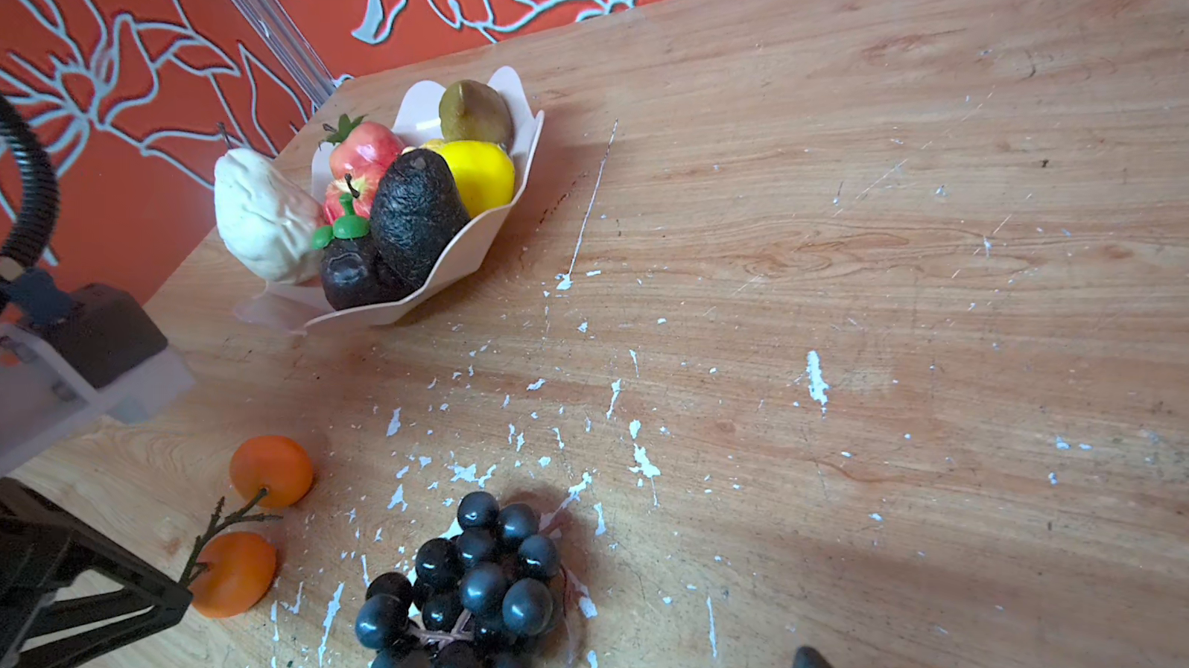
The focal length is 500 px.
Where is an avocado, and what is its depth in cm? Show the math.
Location: (418, 211)
Edges: (384, 256), (448, 166)
Apparent size = √((448 − 384)² + (256 − 166)²) = 110 px
Actual size ≈ 6.2 cm
Distance from the camera = focal length × actual size ÷ apparent size = 500 × 6.2 ÷ 110 = 28.2 cm
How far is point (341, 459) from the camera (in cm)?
32.8
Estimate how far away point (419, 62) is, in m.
0.691
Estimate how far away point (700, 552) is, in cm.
21.8
